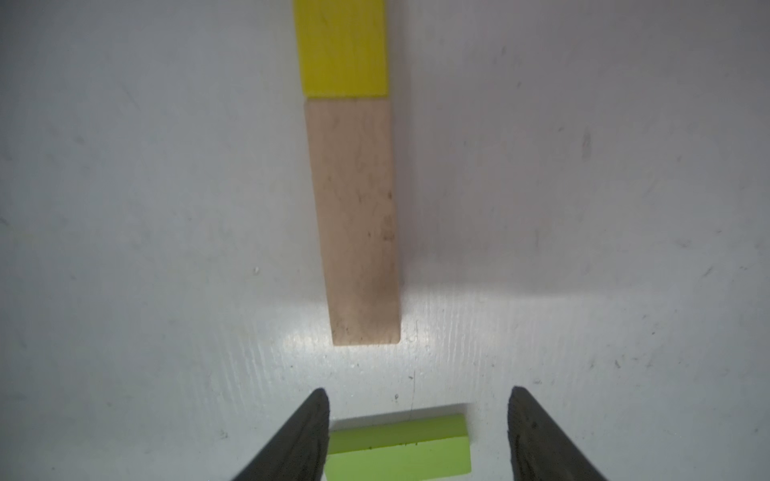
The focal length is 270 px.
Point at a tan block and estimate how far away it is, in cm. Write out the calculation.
Location: (358, 224)
Edge pixels: (347, 99), (359, 344)
Size in the image = √((359 − 347)² + (344 − 99)²) = 245 px
True size ≈ 8.8 cm
Depth = focal length × true size ÷ size in the image = 270 × 8.8 ÷ 245 = 9.7 cm
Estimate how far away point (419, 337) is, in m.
0.129
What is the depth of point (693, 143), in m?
0.110
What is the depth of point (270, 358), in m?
0.127
